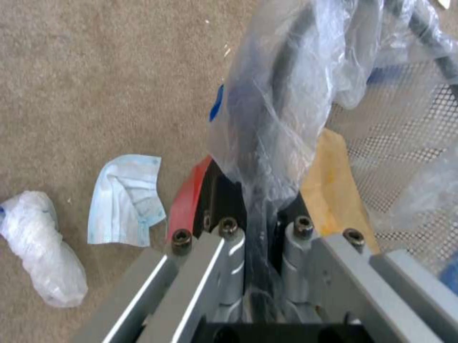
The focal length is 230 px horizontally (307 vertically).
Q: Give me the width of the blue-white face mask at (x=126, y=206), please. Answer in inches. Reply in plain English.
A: The breadth of the blue-white face mask at (x=126, y=206) is about 4.0 in.
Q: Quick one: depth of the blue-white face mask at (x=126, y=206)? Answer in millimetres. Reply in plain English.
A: Along the camera's viewing axis, the blue-white face mask at (x=126, y=206) is 360 mm out.
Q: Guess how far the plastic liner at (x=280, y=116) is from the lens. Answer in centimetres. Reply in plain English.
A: The plastic liner at (x=280, y=116) appears at a camera distance of 10.4 cm.
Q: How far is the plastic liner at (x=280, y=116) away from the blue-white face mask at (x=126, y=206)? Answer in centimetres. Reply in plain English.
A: The actual distance between the plastic liner at (x=280, y=116) and the blue-white face mask at (x=126, y=206) is close to 31.9 cm.
